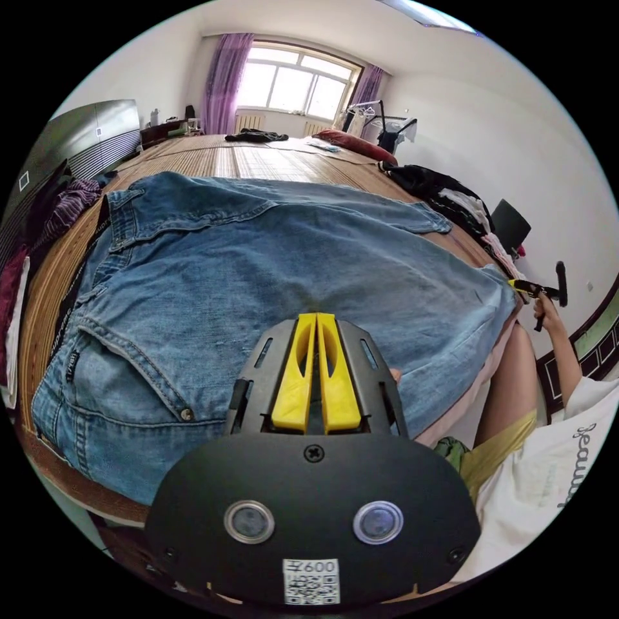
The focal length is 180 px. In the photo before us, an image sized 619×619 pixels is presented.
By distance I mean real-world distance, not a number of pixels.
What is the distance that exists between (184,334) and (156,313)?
0.123 ft

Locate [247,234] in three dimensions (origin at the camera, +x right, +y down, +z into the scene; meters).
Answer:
(-0.093, -0.117, 0.236)

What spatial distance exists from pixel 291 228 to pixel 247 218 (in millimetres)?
72

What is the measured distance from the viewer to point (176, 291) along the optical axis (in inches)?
5.90

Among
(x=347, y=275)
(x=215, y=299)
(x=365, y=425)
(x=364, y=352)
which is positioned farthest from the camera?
(x=347, y=275)

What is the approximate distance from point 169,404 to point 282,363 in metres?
0.098

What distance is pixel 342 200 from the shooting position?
36.9cm

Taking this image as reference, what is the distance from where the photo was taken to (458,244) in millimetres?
549

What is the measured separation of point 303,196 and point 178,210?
0.799ft

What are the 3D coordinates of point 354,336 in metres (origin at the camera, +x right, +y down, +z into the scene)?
(0.024, 0.011, 0.103)

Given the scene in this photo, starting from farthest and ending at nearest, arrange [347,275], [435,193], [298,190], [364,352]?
[435,193], [298,190], [347,275], [364,352]

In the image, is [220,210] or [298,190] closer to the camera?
[220,210]

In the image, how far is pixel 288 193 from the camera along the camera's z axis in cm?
32.7

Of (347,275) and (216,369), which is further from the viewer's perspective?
(347,275)

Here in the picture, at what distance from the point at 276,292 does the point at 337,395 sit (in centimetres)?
13.7

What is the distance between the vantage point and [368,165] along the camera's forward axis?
886 mm

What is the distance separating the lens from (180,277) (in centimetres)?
15.9

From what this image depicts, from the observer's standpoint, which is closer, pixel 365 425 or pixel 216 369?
pixel 365 425

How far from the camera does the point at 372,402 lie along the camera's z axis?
6.8 centimetres

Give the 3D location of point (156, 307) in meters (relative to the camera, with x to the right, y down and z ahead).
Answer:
(-0.146, -0.009, 0.133)

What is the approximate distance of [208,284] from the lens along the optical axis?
166 millimetres

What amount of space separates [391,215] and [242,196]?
0.390 m

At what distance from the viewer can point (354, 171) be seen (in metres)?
0.706
